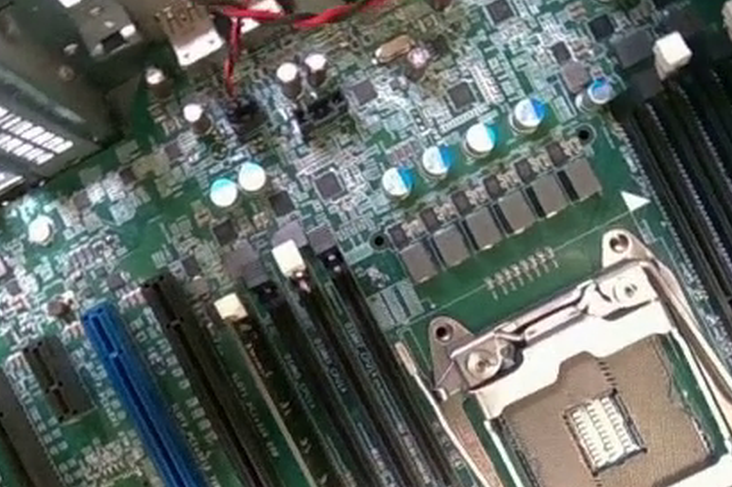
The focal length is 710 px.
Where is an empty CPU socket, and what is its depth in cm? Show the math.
Position in the image: (613, 429)
Endpoints: (511, 479), (718, 371)
Size in the image = sqrt((718 - 511)^2 + (479 - 371)^2) = 233 px
Actual size: about 6.8 cm
Distance from the camera = focal length * actual size / size in the image = 710 * 6.8 / 233 = 20.7 cm
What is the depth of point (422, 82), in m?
0.20
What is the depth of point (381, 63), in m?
0.20
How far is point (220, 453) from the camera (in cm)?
21.2
